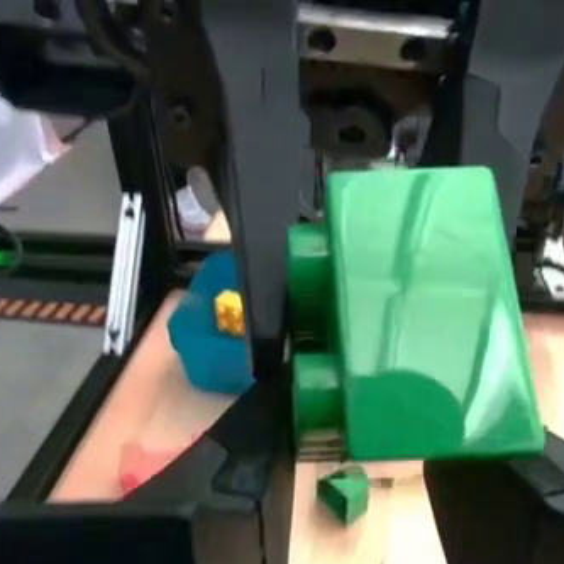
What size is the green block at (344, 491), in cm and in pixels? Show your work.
Actual size ≈ 3.2 cm
Endpoints: (335, 473), (357, 517)
Size in the image = √((357 - 335)² + (517 - 473)²) = 49 px
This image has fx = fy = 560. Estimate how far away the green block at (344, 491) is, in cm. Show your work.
Depth = focal length · actual size / size in the image = 560 · 3.2 / 49 = 36.6 cm
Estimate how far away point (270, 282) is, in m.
0.10
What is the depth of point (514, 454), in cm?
6.6
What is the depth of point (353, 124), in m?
0.14
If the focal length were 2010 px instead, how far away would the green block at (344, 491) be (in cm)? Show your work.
Depth = focal length · actual size / size in the image = 2010 · 3.2 / 49 = 131.3 cm
